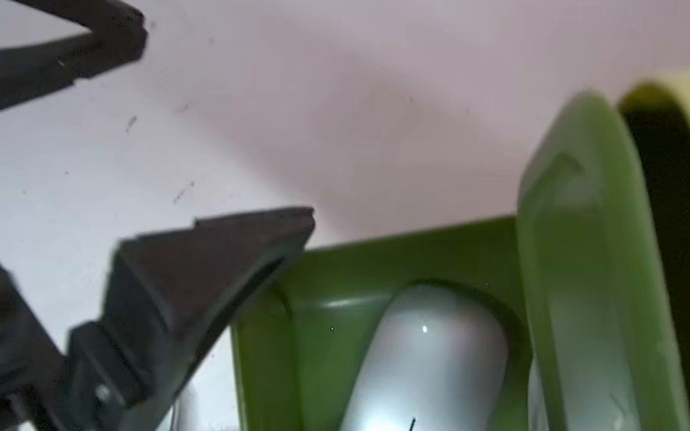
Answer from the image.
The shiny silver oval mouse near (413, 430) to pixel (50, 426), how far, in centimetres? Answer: 13.2cm
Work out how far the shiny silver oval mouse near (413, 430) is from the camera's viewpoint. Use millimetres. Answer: 206mm
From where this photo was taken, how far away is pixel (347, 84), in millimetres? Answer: 343mm
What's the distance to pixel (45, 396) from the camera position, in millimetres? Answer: 124mm
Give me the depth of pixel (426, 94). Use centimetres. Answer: 33.6cm
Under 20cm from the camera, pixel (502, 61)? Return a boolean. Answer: false
